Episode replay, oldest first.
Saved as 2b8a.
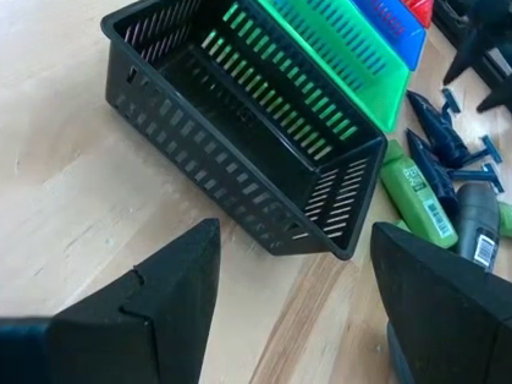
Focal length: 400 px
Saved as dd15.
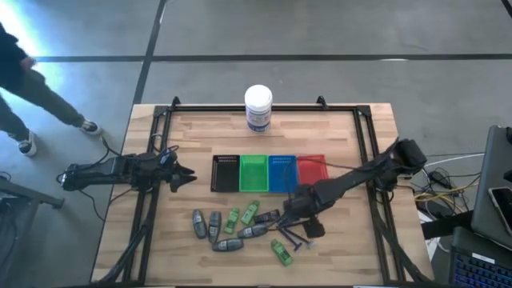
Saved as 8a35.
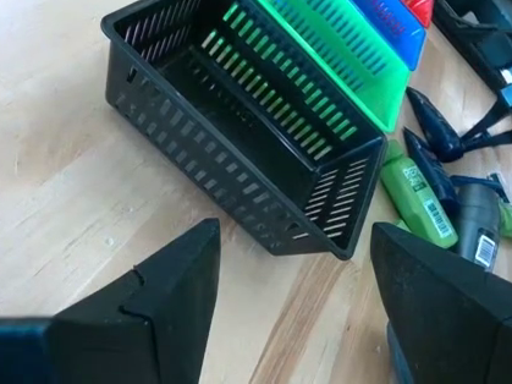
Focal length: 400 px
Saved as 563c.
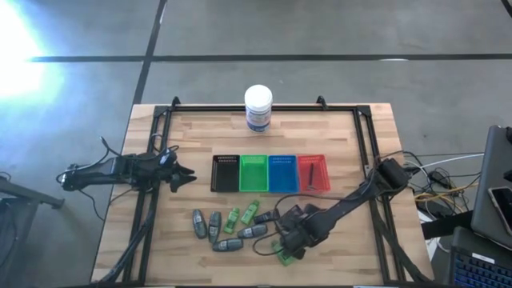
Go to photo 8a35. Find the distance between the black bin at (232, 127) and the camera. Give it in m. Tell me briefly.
Measured from the camera, the black bin at (232, 127) is 0.271 metres away.
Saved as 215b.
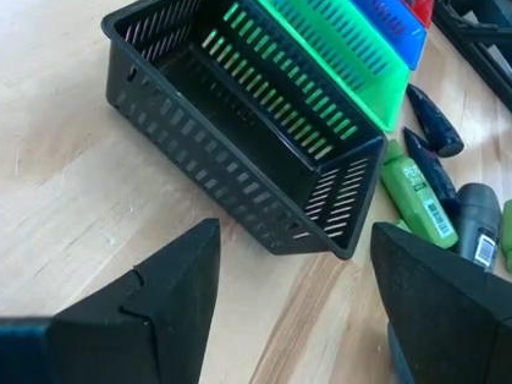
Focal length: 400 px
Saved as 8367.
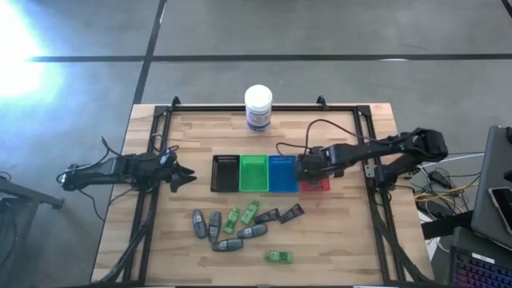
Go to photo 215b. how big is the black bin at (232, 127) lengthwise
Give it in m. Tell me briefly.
Taking its longest dimension, the black bin at (232, 127) measures about 0.160 metres.
